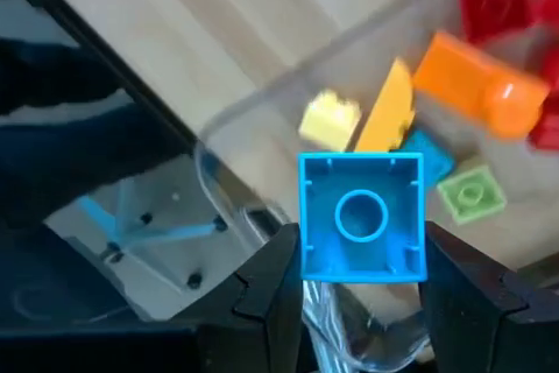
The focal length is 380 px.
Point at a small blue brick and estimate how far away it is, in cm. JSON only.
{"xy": [362, 212], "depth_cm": 9.8}
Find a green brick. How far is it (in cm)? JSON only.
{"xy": [472, 192], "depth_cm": 23.8}
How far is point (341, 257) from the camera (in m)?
0.096
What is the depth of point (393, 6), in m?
0.225
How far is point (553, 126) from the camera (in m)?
0.202
